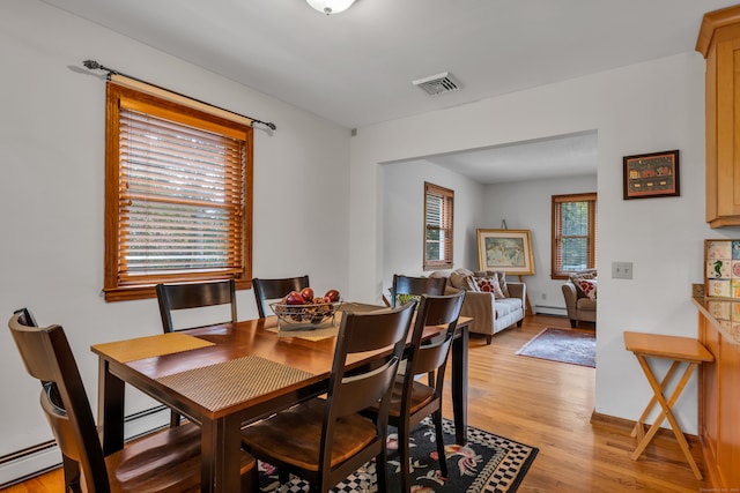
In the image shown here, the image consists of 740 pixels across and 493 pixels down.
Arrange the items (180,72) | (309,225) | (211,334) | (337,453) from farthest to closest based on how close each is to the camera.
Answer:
(309,225)
(180,72)
(211,334)
(337,453)

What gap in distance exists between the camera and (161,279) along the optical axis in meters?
2.51

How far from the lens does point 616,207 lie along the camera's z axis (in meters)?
2.63

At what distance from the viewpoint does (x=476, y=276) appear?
19.5ft

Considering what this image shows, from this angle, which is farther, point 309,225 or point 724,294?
point 309,225

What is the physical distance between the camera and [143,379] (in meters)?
1.25

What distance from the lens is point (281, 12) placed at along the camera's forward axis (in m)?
2.07

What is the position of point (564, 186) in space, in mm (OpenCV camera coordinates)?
(3497, -1079, 6844)

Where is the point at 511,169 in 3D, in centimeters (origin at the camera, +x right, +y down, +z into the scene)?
(229, -125, 616)

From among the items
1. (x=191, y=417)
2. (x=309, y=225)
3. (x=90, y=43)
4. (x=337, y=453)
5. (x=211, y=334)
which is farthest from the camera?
(x=309, y=225)

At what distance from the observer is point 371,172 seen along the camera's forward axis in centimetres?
392

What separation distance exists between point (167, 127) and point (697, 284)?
3.55m

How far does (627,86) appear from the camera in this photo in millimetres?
2602

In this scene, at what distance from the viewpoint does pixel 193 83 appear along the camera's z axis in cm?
269

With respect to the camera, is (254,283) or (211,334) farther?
(254,283)

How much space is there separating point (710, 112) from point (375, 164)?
8.38ft

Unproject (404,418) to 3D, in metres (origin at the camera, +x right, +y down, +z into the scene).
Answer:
(0.15, 0.74, 1.65)

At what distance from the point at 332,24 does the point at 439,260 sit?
170 inches

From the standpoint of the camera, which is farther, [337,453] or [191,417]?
[337,453]

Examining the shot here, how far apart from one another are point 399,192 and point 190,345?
373 cm

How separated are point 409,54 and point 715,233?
2199 mm

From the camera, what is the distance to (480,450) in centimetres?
223

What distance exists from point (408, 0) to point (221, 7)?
100 centimetres
